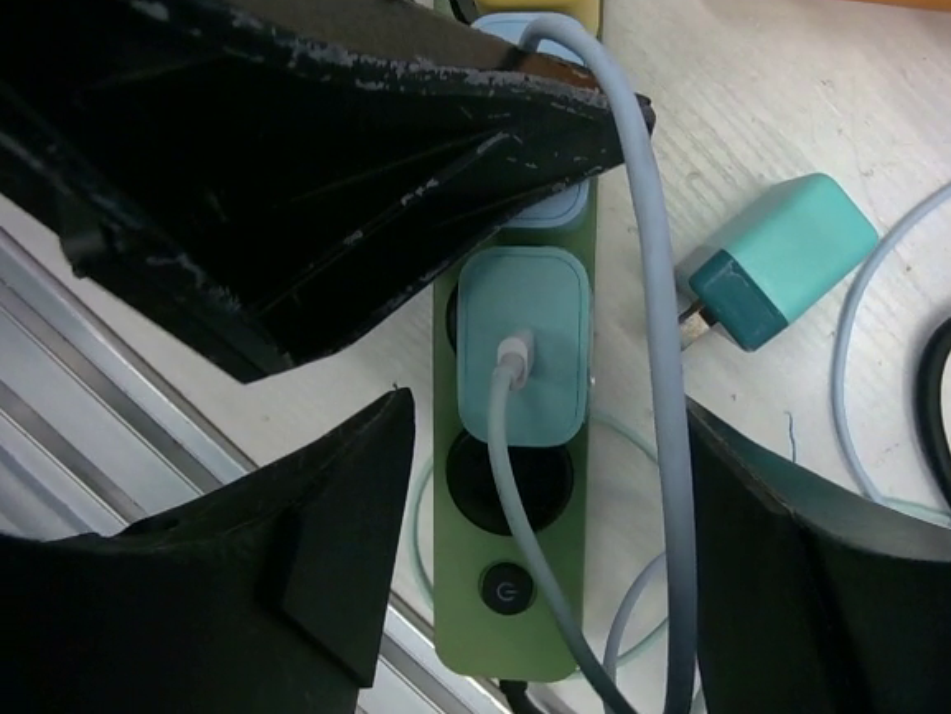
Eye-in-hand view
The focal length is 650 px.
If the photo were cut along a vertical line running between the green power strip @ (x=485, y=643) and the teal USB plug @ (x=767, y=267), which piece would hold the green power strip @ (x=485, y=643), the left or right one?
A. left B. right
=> A
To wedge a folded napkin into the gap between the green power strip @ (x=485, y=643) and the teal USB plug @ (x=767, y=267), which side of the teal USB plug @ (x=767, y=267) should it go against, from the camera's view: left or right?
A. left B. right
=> A
